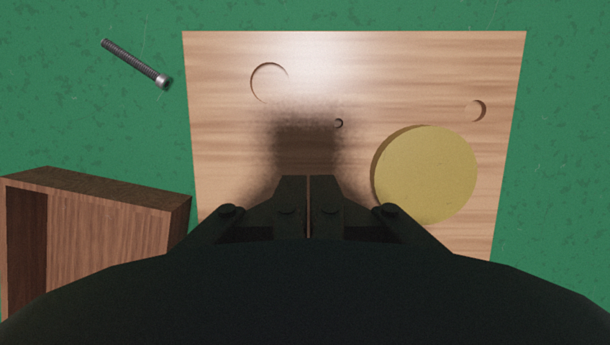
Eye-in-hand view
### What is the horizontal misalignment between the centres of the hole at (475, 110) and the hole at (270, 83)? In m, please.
About 0.100 m.

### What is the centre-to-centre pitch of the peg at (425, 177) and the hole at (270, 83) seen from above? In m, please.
About 0.086 m.

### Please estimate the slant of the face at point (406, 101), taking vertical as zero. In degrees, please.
About 90°.

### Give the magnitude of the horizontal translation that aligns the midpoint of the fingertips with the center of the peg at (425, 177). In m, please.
About 0.055 m.

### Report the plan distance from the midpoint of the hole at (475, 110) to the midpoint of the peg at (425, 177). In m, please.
About 0.040 m.

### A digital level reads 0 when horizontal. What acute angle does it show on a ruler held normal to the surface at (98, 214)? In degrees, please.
About 90°.

